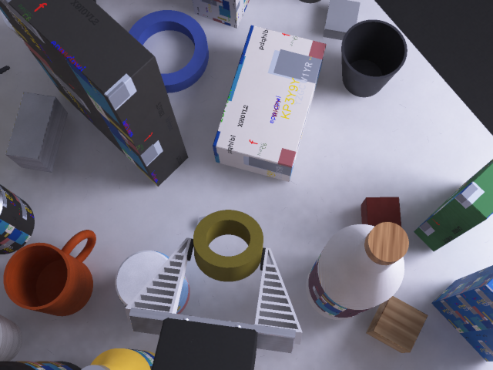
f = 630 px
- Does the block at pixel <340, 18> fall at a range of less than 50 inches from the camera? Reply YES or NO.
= YES
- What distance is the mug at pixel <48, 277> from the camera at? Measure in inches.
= 29.9
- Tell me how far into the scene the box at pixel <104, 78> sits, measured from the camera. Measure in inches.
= 20.8
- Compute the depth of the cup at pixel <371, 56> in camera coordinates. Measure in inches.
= 32.3
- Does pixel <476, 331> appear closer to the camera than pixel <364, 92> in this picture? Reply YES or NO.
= YES
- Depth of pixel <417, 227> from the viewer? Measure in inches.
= 30.1
